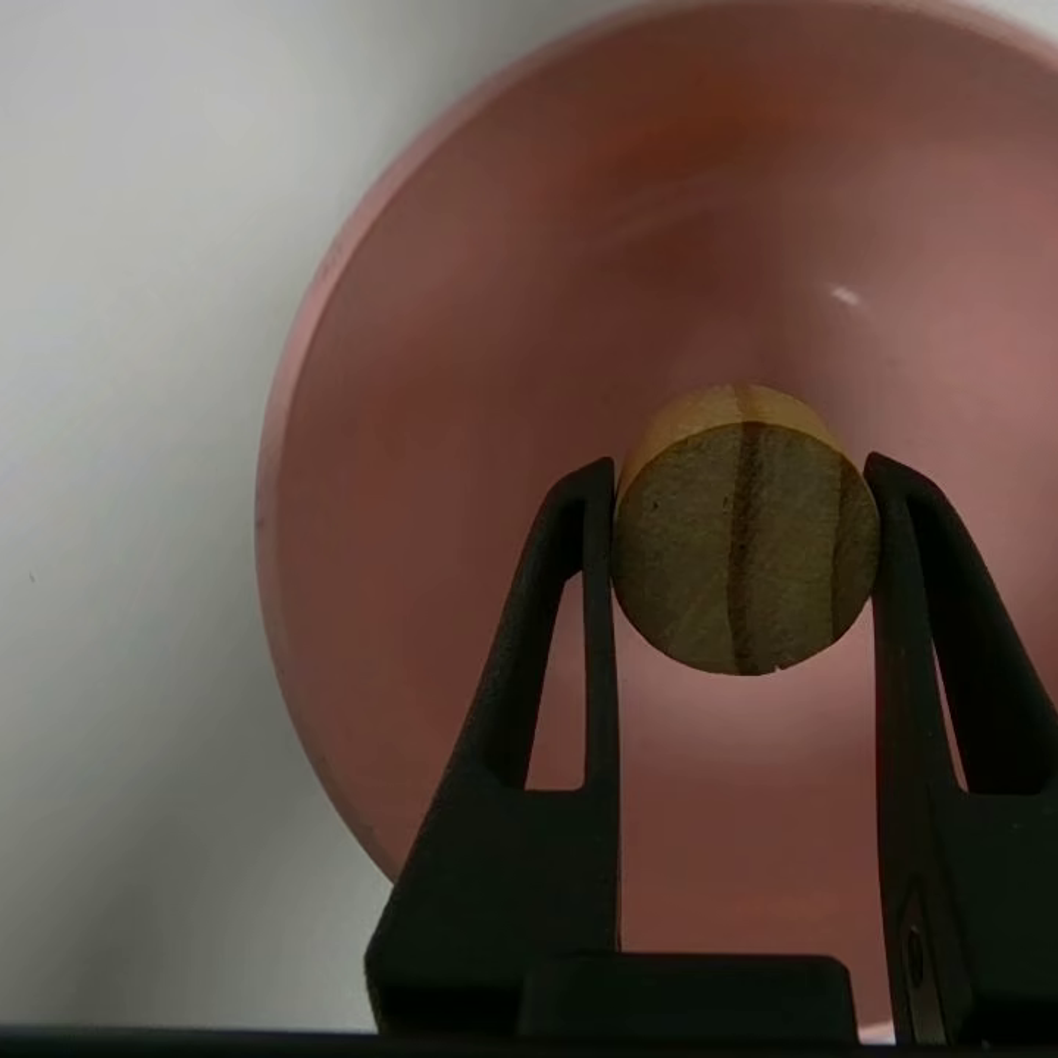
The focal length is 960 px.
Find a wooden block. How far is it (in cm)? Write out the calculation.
Position in the image: (748, 534)
Opposite edges: (735, 674), (758, 386)
Size in pixels = √((758 - 735)² + (674 - 386)²) = 289 px
True size ≈ 3.4 cm
Distance = focal length × true size / size in pixels = 960 × 3.4 / 289 = 11.3 cm
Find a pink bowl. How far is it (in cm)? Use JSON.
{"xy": [826, 200], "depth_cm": 17.5}
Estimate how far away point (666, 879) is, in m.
0.165
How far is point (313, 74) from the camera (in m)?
0.195
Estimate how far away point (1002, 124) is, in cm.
14.6
